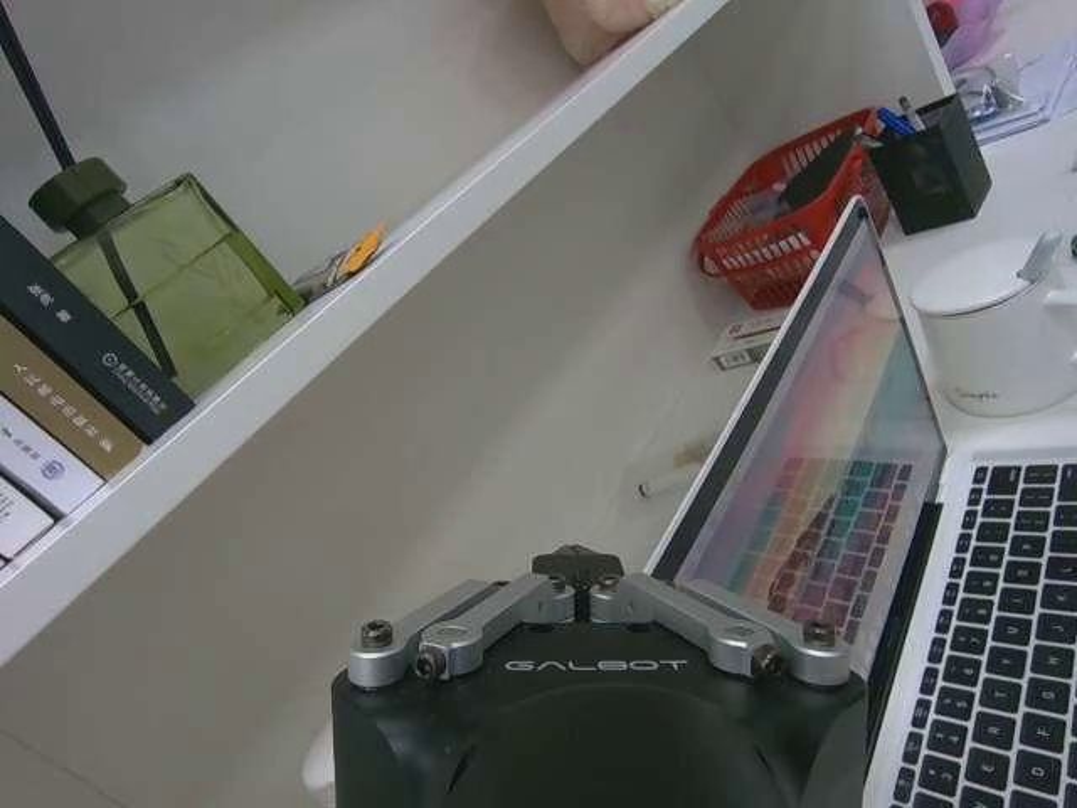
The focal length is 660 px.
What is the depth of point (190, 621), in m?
0.44
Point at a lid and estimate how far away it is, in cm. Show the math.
Pixel: (79, 201)
Endpoints: (47, 224), (115, 174)
Span in pixels = sqrt((115 - 47)^2 + (224 - 174)^2) = 84 px
Actual span: about 4.0 cm
Distance from the camera = focal length * actual span / span in pixels = 660 * 4.0 / 84 = 31.4 cm
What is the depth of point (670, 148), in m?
0.82
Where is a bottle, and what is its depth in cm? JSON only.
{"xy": [162, 261], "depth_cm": 33.4}
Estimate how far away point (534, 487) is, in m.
0.62
